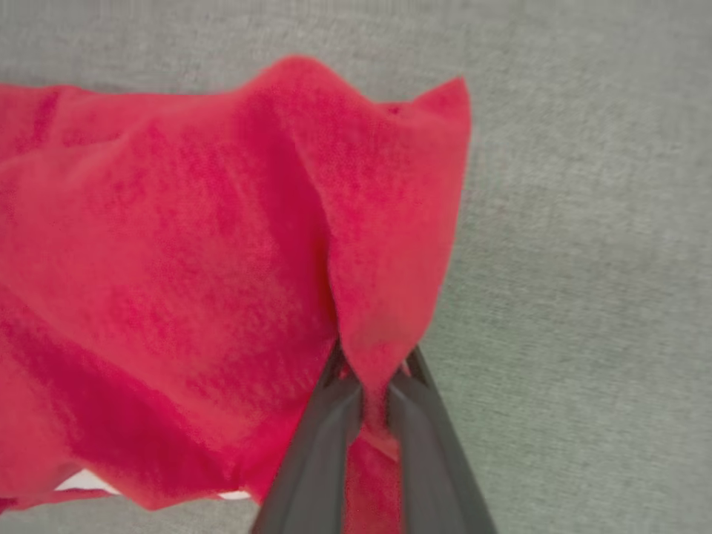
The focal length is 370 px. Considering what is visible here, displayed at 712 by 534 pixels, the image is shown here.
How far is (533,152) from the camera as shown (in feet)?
0.422

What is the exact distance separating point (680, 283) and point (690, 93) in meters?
0.070

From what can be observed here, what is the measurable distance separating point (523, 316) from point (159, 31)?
0.173 metres

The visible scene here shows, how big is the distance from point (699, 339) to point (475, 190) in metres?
0.099

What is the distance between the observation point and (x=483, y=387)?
0.440 feet

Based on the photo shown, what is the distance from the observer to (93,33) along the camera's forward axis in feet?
0.455

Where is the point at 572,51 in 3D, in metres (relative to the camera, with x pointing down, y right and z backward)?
(-0.078, 0.078, -0.128)

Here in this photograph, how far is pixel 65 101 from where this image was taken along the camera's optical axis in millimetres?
134

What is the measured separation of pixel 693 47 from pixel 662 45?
12mm

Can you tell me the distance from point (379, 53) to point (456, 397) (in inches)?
5.08

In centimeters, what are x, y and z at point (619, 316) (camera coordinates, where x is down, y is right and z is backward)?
(1.8, 9.6, -12.9)

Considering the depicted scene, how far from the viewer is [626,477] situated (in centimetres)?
13.2

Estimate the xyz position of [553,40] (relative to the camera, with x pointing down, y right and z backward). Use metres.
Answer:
(-0.082, 0.071, -0.128)

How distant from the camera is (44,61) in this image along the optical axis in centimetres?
14.1

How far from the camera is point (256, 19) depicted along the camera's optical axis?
134 mm

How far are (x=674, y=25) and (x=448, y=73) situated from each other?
8.7 cm

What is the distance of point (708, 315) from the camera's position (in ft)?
0.417

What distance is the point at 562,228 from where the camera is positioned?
0.129 m
